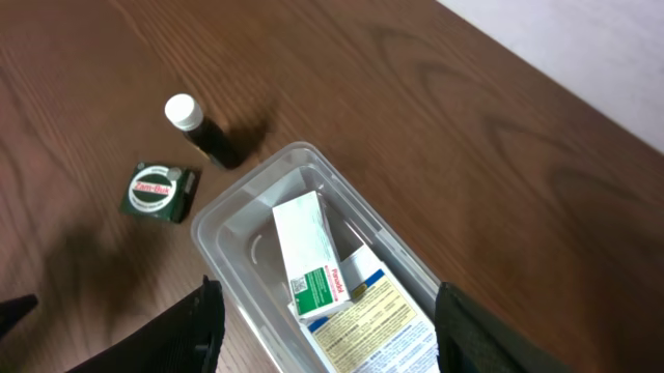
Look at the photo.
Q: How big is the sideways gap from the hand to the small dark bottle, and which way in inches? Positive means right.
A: -5.0
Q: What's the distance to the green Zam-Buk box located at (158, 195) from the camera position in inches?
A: 14.9
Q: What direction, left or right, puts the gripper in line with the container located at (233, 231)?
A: left
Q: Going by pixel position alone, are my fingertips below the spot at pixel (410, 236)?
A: yes
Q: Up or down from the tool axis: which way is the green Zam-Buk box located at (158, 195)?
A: down
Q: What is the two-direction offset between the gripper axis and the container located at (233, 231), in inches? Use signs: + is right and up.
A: [-3.9, -4.5]
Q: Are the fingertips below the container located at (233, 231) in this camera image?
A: yes
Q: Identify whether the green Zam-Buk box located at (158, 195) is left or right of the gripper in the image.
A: left
